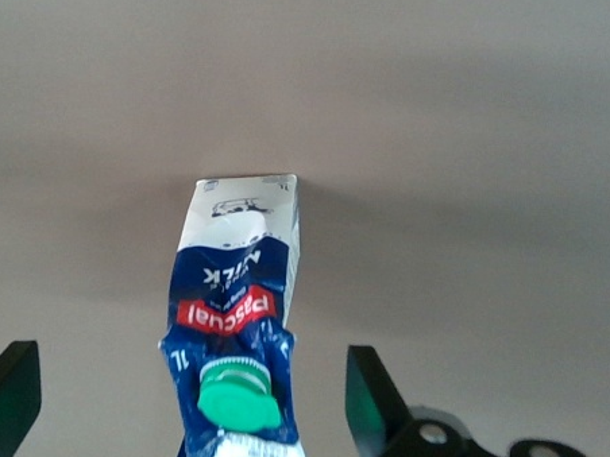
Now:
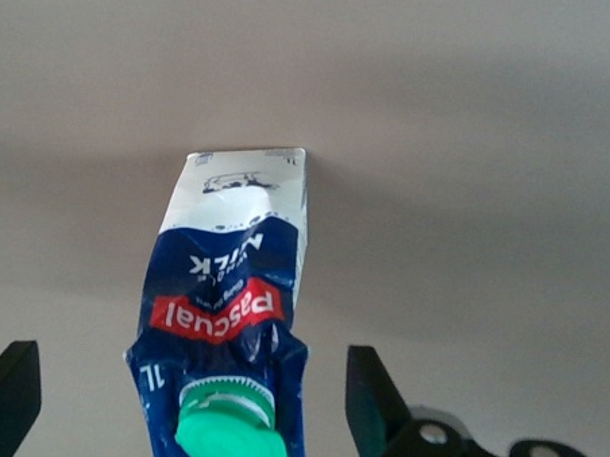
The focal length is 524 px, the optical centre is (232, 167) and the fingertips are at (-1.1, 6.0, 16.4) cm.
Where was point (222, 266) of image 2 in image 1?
[228, 276]
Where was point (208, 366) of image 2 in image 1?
[221, 351]
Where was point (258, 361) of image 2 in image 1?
[258, 347]
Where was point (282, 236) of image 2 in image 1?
[276, 252]
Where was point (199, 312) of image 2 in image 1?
[212, 311]
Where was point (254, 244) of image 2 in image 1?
[254, 259]
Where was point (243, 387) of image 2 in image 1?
[247, 365]
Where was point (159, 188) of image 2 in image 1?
[174, 210]
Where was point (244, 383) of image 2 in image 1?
[248, 363]
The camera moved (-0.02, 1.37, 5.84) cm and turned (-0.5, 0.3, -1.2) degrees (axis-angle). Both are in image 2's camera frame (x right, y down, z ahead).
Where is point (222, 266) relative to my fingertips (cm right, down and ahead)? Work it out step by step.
Match in image 1: (228, 276)
Lens distortion: small
With the camera's turn undone = (228, 276) rotated by (0.5, -0.3, 1.2) degrees = (223, 271)
Parallax in y = 271 - 266 = 5 px, too small to triangulate
Depth by eye: about 20.4 cm
Right of the camera = (x - centre x) * depth / focal length = (222 - 232) * 20.4 / 524 = -0.4 cm
Down from the camera = (y - centre y) * depth / focal length = (266 - 167) * 20.4 / 524 = 3.9 cm
Offset = (right, down, depth) - fingertips = (-0.4, 3.9, 20.4) - (-1.1, 6.0, 16.4) = (0.7, -2.1, 4.0) cm
If I closed now, would that point be between the fingertips? no
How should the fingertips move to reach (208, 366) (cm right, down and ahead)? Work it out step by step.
Match in image 1: (221, 351)
Lens distortion: small
With the camera's turn undone = (221, 351) rotated by (0.5, -0.3, 1.2) degrees = (214, 346)
Parallax in y = 346 - 366 = -20 px
Pixels from centre = 346 - 167 = 179 px
Depth = (focal length * move down - pixels from centre * move ahead) / parallax = (524 * 1.37 - 179 * 5.84) / (-20) = (717.88 - 1045.36) / (-20) = -327.48 / (-20) = 16.4 cm
Right of the camera = (x - centre x) * depth / focal length = (208 - 232) * 16.4 / 524 = -0.8 cm
Down from the camera = (y - centre y) * depth / focal length = (366 - 167) * 16.4 / 524 = 6.2 cm
Offset = (right, down, depth) - fingertips = (-0.8, 6.2, 16.4) - (-1.1, 6.0, 16.4) = (0.3, 0.2, 0.0) cm
If I closed now, would that point be between the fingertips? yes
